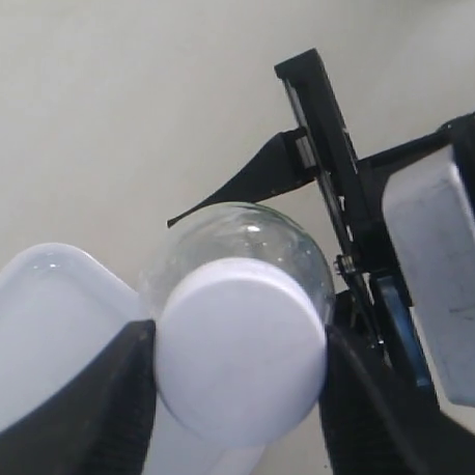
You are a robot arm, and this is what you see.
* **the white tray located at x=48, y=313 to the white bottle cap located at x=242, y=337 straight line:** 24 cm
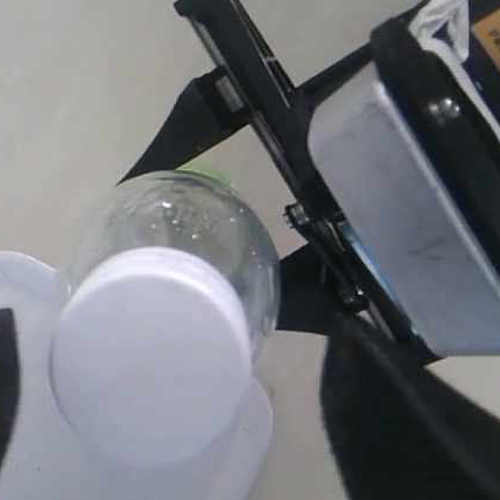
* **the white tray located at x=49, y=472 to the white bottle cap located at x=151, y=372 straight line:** 24 cm
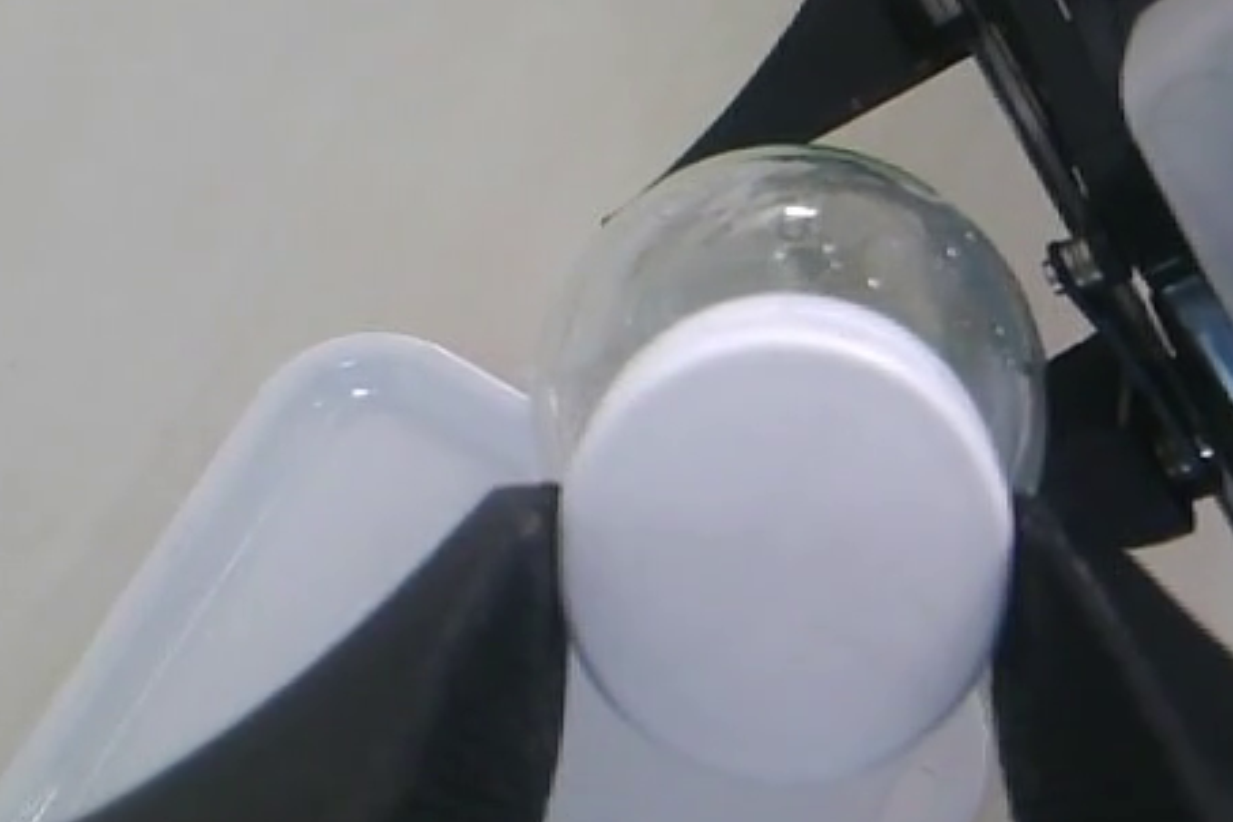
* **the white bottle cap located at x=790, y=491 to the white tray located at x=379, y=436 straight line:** 24 cm
